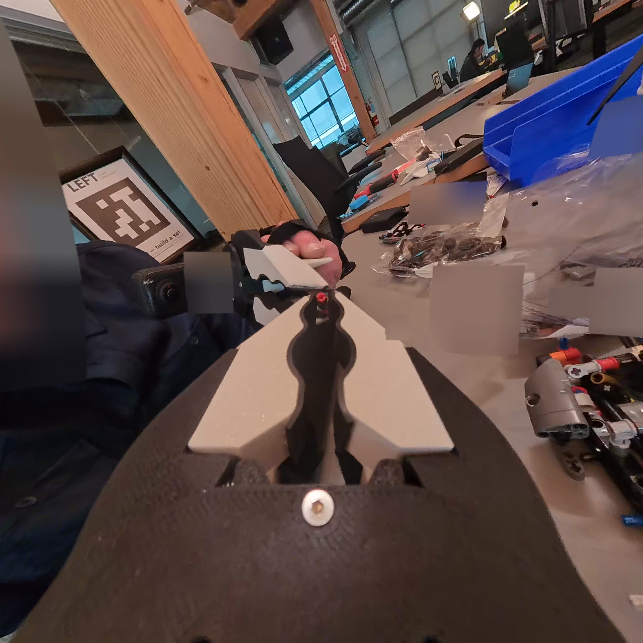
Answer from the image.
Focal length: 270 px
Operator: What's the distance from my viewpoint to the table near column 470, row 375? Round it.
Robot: About 25 centimetres
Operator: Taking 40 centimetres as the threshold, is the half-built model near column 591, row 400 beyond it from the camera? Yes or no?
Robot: No
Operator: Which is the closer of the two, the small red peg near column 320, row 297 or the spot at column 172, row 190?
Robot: The small red peg near column 320, row 297
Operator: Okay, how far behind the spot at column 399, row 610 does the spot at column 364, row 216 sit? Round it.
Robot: About 73 centimetres
